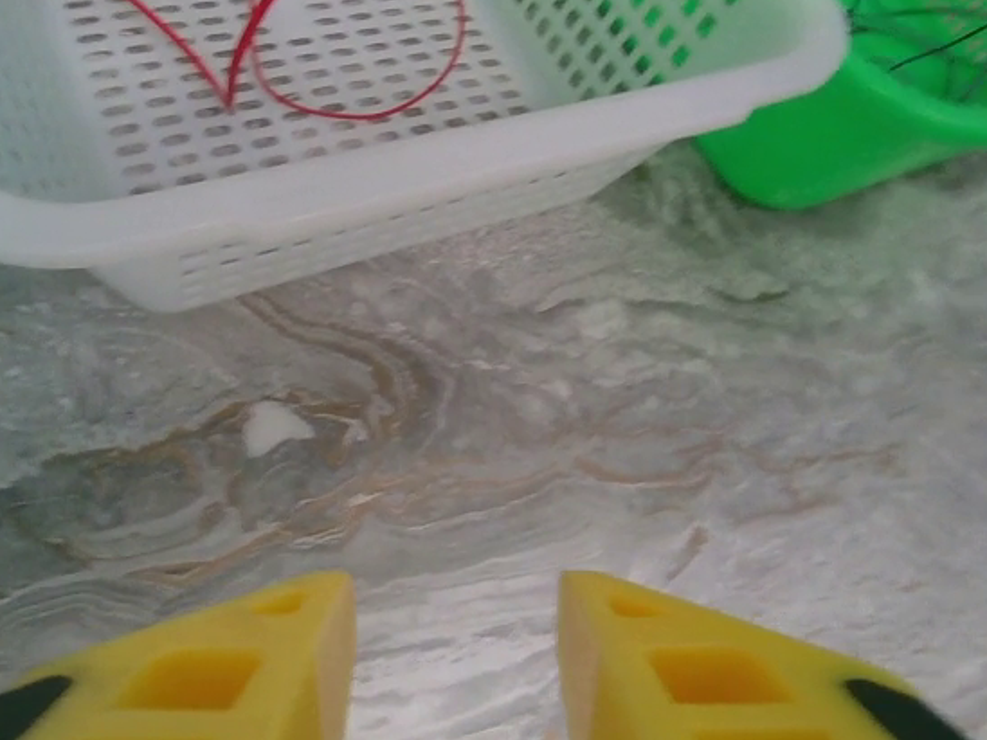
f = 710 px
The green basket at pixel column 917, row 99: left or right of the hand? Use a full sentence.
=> With respect to the fingers, the green basket at pixel column 917, row 99 is located on the right.
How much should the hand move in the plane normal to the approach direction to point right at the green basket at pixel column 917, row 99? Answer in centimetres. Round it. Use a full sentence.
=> The sideways and vertical offset from the gripper's axis to the green basket at pixel column 917, row 99 is 15 cm right and 5 cm up.
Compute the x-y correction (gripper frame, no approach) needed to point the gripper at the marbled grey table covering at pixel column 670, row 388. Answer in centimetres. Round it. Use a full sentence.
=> The sideways and vertical offset from the gripper's axis to the marbled grey table covering at pixel column 670, row 388 is 8 cm right and 6 cm down.
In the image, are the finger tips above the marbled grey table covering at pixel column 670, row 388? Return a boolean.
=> False.
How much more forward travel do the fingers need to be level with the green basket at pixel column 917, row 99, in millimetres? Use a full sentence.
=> For the fingertips to be even with the green basket at pixel column 917, row 99, the arm must advance 169 mm.
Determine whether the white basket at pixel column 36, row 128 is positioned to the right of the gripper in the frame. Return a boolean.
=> False
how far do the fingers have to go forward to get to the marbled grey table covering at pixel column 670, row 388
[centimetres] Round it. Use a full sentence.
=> Along the tool axis, the marbled grey table covering at pixel column 670, row 388 sits beyond the tool tip by 17 cm.
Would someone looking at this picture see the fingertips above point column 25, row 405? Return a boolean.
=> False.
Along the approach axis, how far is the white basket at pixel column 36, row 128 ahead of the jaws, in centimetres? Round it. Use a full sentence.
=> The white basket at pixel column 36, row 128 lies ahead of the gripper tips, along the gripper axis, by 15 cm.
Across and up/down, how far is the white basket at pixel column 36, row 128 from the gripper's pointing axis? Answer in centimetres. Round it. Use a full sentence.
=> To line the gripper up with the white basket at pixel column 36, row 128 in its own frame, it should move 13 cm left and 4 cm up.
